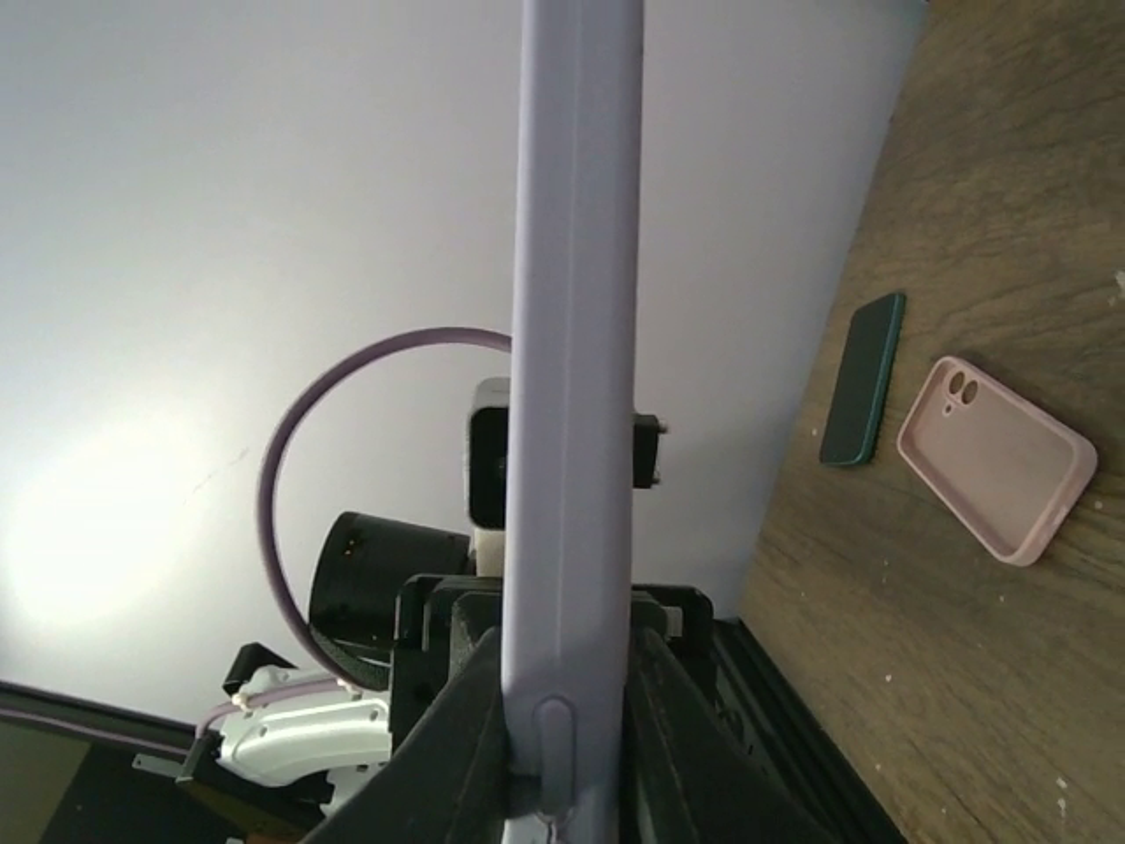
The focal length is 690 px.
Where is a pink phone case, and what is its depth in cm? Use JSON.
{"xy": [1006, 465], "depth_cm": 38.8}
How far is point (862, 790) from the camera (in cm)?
44.1
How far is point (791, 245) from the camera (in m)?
0.74
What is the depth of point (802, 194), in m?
0.73
